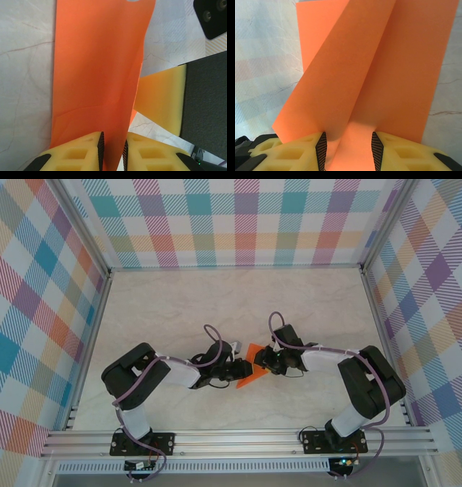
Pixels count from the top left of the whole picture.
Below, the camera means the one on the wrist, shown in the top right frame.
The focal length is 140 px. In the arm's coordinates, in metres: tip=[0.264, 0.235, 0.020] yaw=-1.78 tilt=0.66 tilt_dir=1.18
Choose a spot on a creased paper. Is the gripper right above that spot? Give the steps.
Creased paper: at (377, 71)
Going straight down, the gripper lands at: (353, 134)
Gap right in the image: about 0.015 m
Gap up in the image: about 0.047 m
Image right, in the arm's axes = (cos(yaw), sin(yaw)) = (cos(-1.78), sin(-1.78)) = (-0.208, -0.978)
Image up, in the arm's axes = (-sin(yaw), cos(yaw)) = (0.978, -0.208)
Move = gap right * image right + gap up * image up = 0.015 * (-0.208, -0.978) + 0.047 * (0.978, -0.208) = (0.043, -0.024) m
New position = tip + move = (0.264, 0.235) + (0.043, -0.024) = (0.307, 0.211) m
Distance to move = sqrt(0.043^2 + (-0.024)^2) = 0.049 m
Lined up (within 0.02 m)? 0.049 >= 0.02, so no
